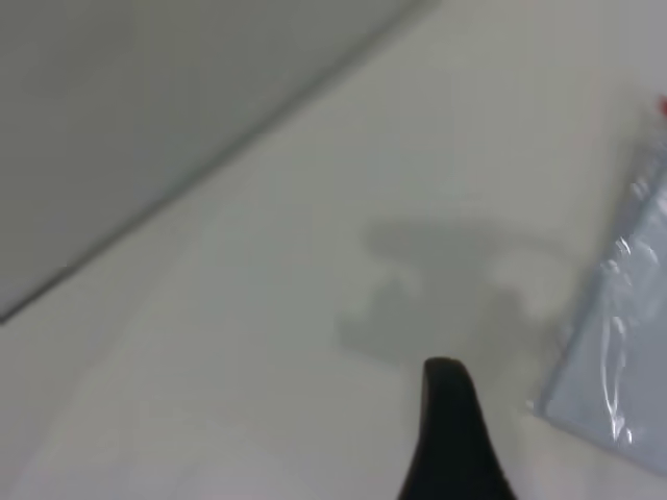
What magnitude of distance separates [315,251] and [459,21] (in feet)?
0.720

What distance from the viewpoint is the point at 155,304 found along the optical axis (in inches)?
21.58

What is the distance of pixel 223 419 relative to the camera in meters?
0.527

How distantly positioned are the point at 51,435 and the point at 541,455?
0.403 m

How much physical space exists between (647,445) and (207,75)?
0.423 metres

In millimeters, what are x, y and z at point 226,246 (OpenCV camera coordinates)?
(-97, -10, 541)

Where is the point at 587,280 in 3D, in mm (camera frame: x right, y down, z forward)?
(183, 17, 476)

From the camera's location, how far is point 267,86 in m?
0.538

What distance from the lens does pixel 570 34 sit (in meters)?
0.500

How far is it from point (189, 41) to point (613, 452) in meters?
0.424

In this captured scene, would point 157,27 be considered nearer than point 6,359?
Yes

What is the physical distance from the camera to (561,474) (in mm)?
476

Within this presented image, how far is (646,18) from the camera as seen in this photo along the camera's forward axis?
0.493m

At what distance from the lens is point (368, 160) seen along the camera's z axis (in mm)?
523

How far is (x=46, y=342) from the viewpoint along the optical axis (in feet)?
1.852

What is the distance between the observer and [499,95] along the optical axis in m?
0.506

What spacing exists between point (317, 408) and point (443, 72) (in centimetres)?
29.0

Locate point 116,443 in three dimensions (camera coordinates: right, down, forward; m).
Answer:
(-0.188, 0.156, 0.541)

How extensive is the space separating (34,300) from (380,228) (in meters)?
0.315
